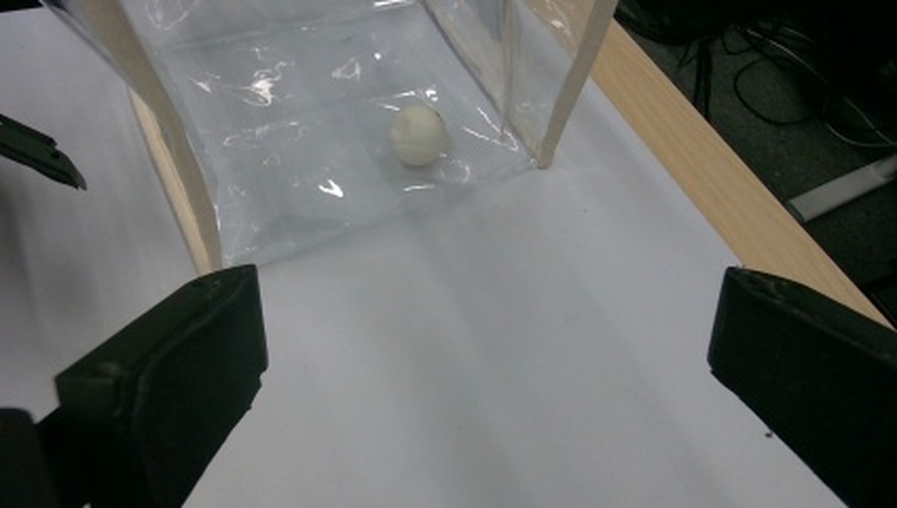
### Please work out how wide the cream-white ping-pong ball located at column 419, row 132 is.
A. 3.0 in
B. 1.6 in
B

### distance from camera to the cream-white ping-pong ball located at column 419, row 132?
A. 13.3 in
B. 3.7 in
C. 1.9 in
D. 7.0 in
A

